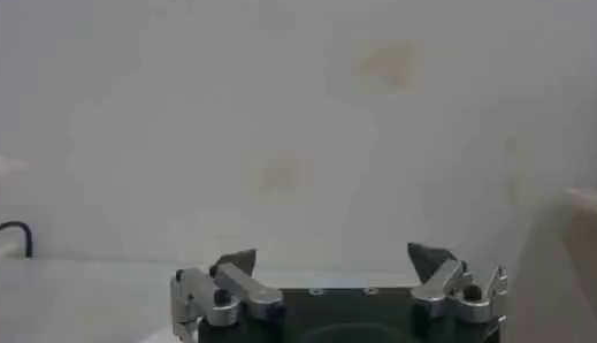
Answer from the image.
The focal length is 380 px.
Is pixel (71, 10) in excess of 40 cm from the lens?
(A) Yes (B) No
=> (A) Yes
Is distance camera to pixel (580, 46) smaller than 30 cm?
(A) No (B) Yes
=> (A) No
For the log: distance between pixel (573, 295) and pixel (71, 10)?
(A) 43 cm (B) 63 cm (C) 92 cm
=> (C) 92 cm
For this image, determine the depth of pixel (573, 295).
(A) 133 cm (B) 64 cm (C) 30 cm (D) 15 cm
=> (B) 64 cm
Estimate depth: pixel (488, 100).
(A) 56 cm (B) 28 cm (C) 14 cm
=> (A) 56 cm
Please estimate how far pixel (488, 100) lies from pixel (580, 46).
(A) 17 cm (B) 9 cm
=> (A) 17 cm
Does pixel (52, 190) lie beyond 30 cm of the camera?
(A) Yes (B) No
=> (A) Yes
